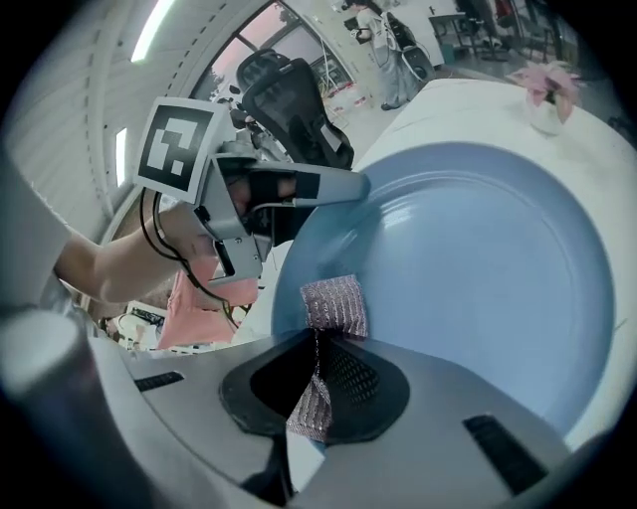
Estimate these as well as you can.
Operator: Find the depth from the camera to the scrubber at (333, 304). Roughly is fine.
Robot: 109 millimeters.
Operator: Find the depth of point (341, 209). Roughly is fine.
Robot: 145 millimeters.
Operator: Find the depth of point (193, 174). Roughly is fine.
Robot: 65 millimeters.
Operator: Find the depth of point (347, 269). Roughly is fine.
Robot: 143 millimeters.
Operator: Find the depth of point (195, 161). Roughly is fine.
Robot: 64 millimeters.
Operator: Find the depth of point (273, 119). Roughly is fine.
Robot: 497 millimeters.
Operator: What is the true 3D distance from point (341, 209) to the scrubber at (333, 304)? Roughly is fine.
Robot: 91 millimeters.
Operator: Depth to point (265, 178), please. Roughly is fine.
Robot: 96 millimeters.
